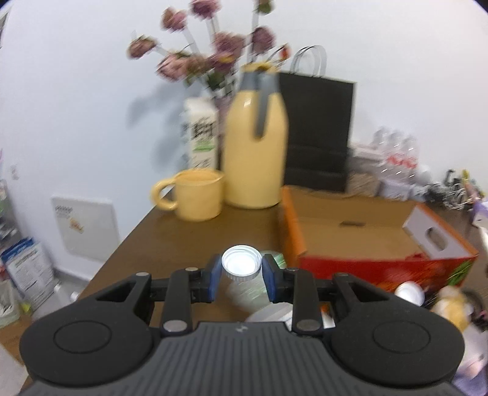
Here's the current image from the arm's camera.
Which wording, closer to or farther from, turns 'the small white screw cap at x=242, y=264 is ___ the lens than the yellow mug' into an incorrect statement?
farther from
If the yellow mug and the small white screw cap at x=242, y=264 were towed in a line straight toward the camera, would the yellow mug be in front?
no
